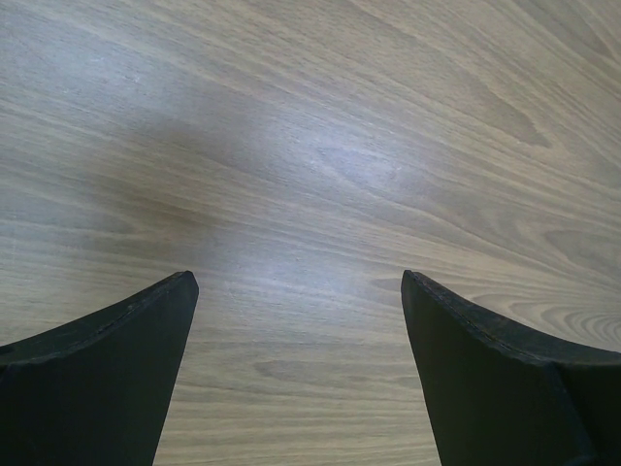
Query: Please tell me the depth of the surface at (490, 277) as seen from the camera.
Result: Approx. 29.6 cm.
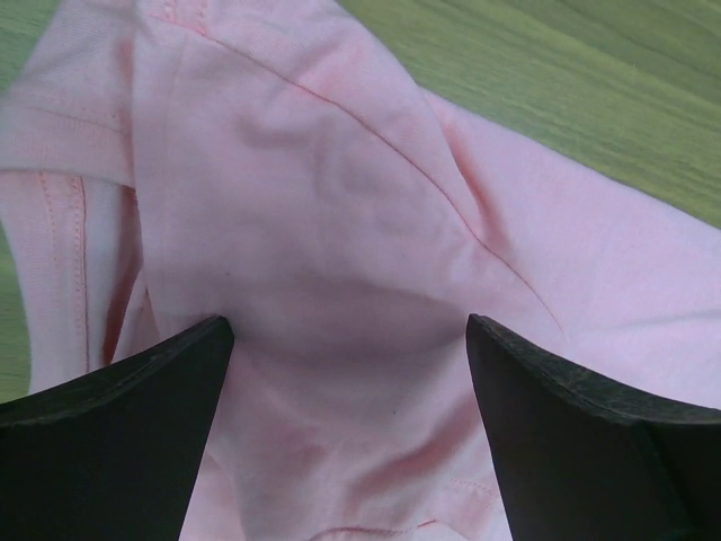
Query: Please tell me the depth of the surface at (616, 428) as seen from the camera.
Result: Approx. 6.4 cm.
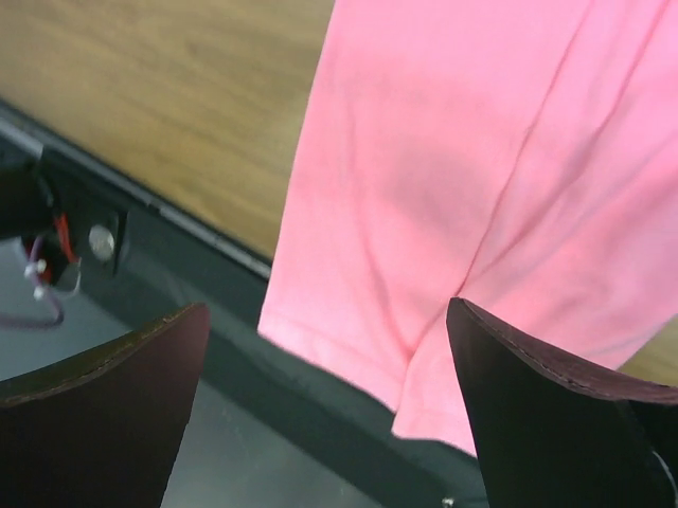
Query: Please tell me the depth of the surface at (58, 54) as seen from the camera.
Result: Approx. 32.5 cm.
